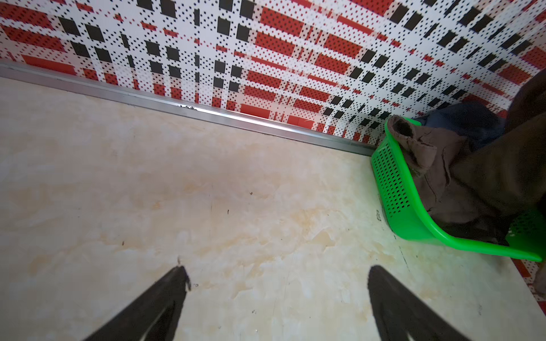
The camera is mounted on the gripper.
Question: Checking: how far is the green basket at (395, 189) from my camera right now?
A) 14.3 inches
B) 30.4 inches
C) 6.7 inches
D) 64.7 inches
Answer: A)

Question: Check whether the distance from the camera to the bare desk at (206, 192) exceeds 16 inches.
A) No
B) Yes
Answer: A)

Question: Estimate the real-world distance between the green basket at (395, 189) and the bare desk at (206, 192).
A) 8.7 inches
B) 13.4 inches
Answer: B)

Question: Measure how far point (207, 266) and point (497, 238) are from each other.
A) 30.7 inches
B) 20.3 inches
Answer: B)

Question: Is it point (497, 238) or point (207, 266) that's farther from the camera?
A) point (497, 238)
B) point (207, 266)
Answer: A)

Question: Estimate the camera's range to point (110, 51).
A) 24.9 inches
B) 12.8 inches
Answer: B)

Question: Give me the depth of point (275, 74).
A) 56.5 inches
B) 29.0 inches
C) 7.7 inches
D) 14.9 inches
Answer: D)

